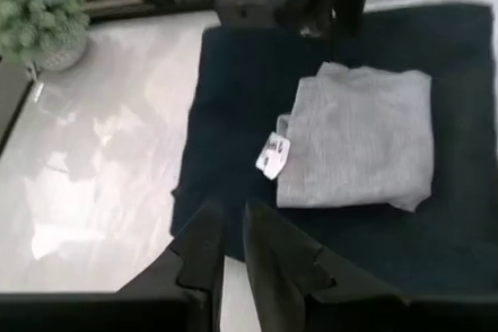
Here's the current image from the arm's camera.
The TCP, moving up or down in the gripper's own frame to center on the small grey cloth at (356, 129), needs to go 3.0 cm down.
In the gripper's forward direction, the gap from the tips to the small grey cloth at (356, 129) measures 19.5 cm.
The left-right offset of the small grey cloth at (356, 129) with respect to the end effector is 12.2 cm to the right.
